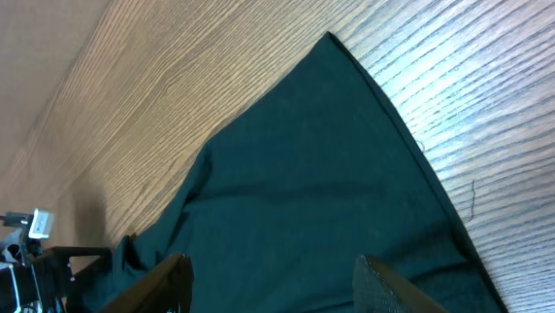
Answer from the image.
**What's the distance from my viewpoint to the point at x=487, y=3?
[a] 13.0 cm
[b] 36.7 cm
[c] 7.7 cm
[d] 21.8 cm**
d

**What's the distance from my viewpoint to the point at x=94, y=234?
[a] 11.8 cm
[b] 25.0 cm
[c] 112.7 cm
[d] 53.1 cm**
d

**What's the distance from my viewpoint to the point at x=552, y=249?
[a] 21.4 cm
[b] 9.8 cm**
a

